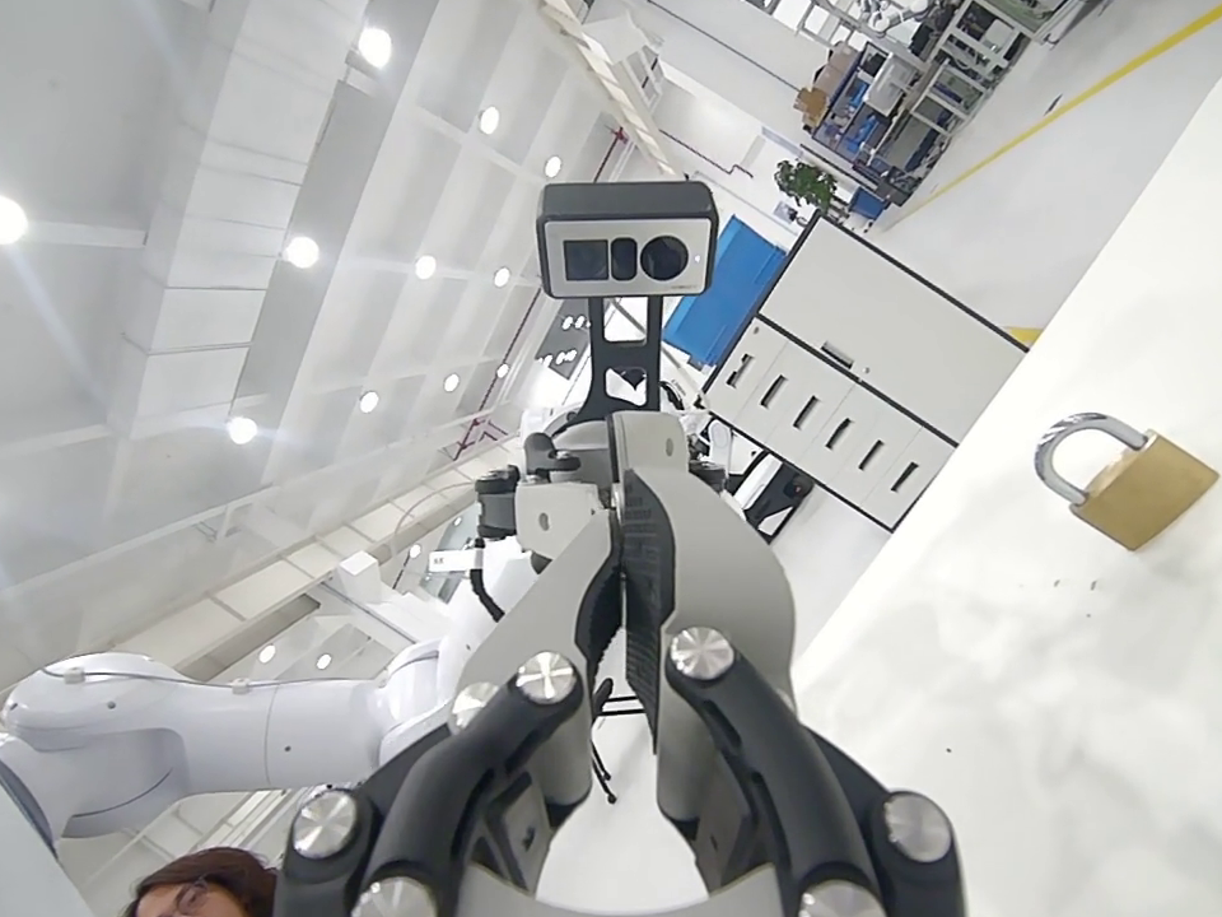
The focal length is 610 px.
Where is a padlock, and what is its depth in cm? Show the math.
Position in the image: (1134, 482)
Endpoints: (1085, 524), (1147, 431)
Size in pixels = sqrt((1147 - 1085)**2 + (524 - 431)**2) = 112 px
True size ~ 4.5 cm
Depth = focal length * true size / size in pixels = 610 * 4.5 / 112 = 24.5 cm
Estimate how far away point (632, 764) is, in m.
3.492
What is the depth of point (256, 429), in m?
4.829
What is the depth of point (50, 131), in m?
2.647
